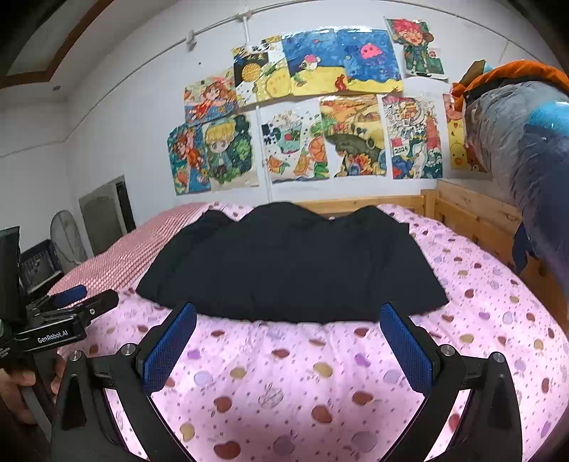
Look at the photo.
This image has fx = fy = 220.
Looking at this photo, what's the depth of the spot at (219, 328)?
Approximately 28.1cm
If I'm looking through this camera, how far away is the wooden bed rail @ (462, 213)?
Approximately 54.8cm
What is the distance between the camera and the spot at (257, 169)?
Approximately 96.7cm
What's the distance to the spot at (228, 332) from the camera position?
Approximately 27.0cm
Which lies at the greater depth: the spot at (201, 263) or the spot at (261, 292)?
The spot at (201, 263)
Given 70cm, is the spot at (373, 286) nearer the camera than that?
Yes
